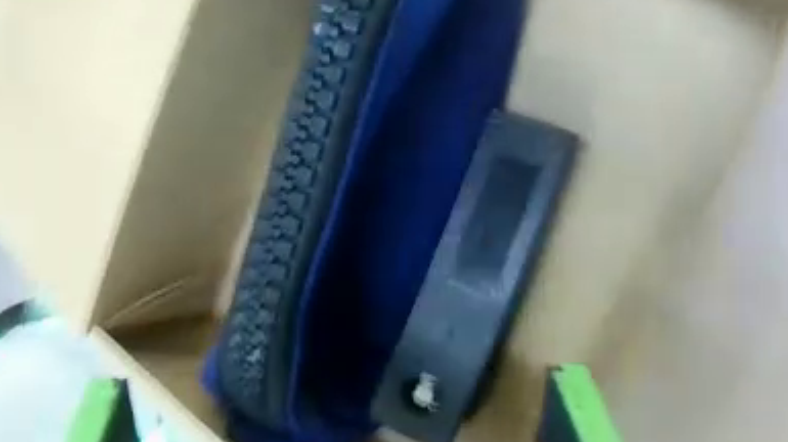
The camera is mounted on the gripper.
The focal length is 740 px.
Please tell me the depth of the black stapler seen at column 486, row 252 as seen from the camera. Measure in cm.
25.6
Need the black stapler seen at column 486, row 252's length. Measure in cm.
12.5
